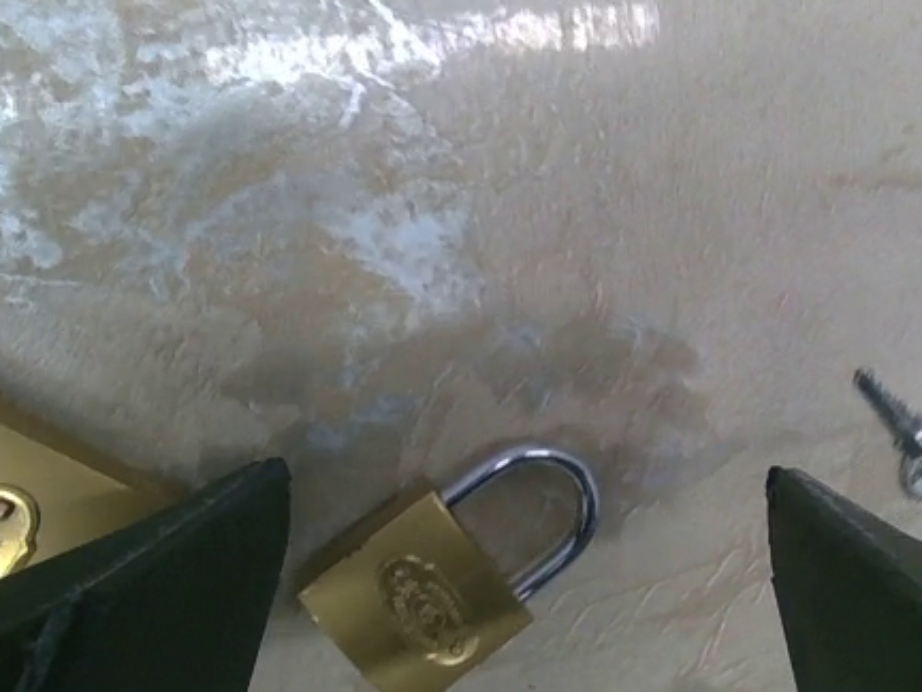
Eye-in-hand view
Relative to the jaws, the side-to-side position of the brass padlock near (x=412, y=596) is 2.1 centimeters to the left.
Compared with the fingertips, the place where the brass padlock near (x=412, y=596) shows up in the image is lower.
